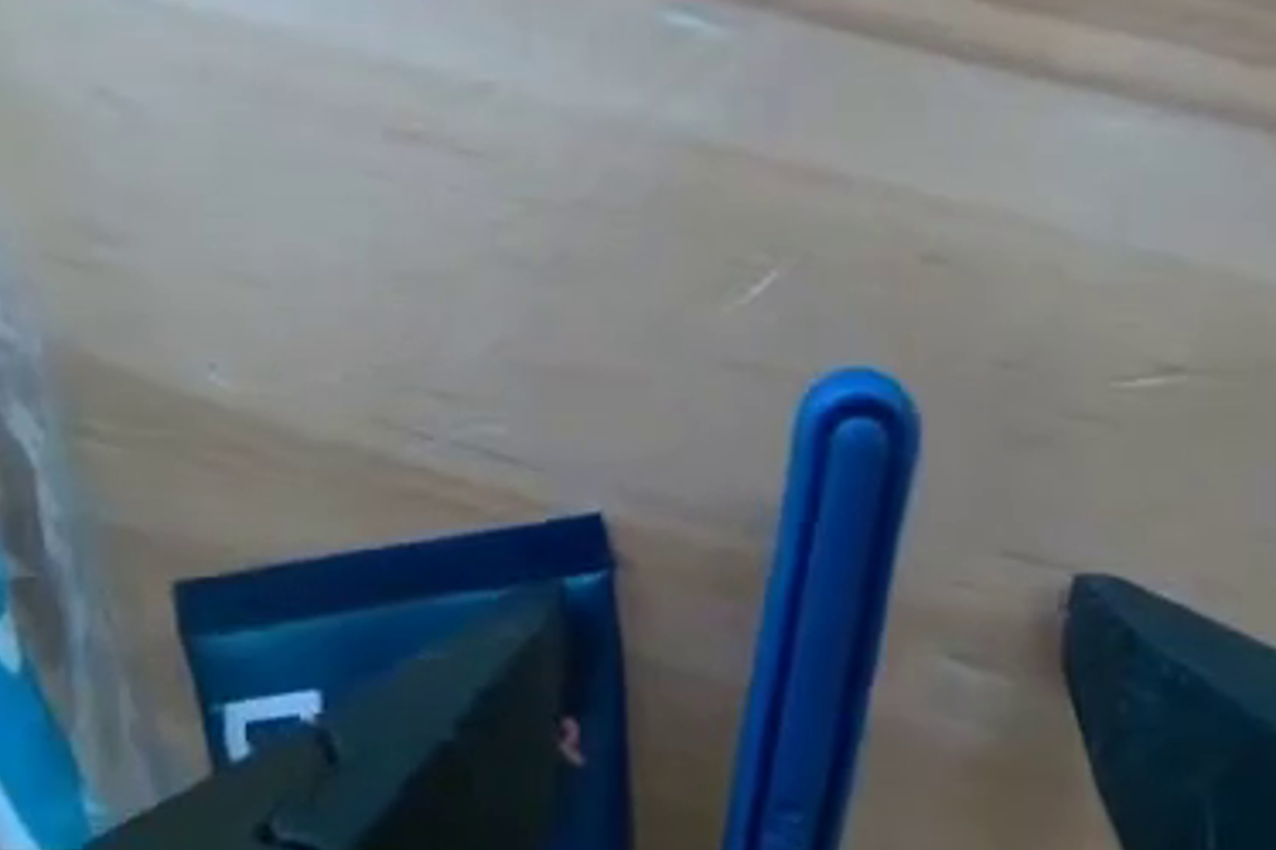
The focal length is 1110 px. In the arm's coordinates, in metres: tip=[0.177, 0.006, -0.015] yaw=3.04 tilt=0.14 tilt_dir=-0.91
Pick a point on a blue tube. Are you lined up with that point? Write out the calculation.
Blue tube: at (820, 667)
Going straight down, the gripper lands at: (839, 614)
Error right in the image ≈ -0.001 m
Error up in the image ≈ 0.001 m
Image right, in the arm's axes = (cos(yaw), sin(yaw)) = (cos(3.04), sin(3.04)) = (-0.995, 0.101)
Image up, in the arm's axes = (-sin(yaw), cos(yaw)) = (-0.101, -0.995)
Move = error right × image right + error up × image up = -0.001 × (-0.995, 0.101) + 0.001 × (-0.101, -0.995) = (0.001, -0.001) m
Goal = tip + move = (0.177, 0.006) + (0.001, -0.001) = (0.178, 0.005) m
Length of the move = √(0.001² + (-0.001)²) = 0.001 m
Lined up (within 0.02 m)? 0.001 < 0.02, so yes
